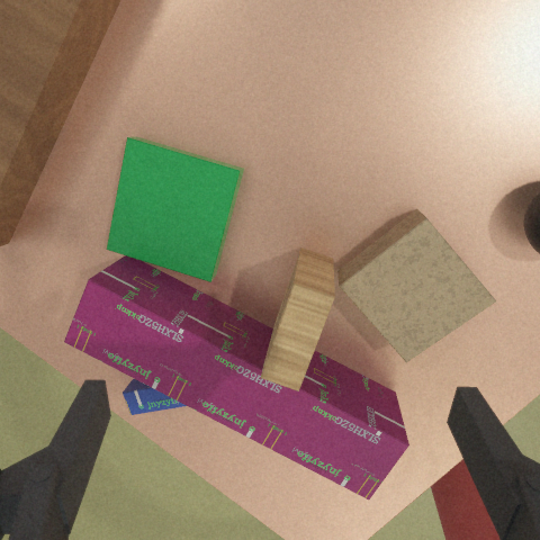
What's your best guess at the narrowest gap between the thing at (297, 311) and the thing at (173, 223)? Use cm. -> 5.8 centimetres.
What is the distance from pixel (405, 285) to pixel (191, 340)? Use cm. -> 15.2 centimetres.
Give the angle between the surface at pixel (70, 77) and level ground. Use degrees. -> 90 deg.
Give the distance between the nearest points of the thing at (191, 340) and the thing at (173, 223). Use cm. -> 0.5 centimetres.
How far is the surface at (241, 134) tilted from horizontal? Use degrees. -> 0 deg.
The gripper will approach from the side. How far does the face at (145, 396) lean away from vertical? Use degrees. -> 90 deg.
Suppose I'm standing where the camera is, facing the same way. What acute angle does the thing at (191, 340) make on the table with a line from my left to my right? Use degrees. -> 27 deg.
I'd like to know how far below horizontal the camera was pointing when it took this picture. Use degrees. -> 73 deg.
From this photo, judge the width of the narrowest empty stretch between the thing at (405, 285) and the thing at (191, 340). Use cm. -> 4.1 centimetres.
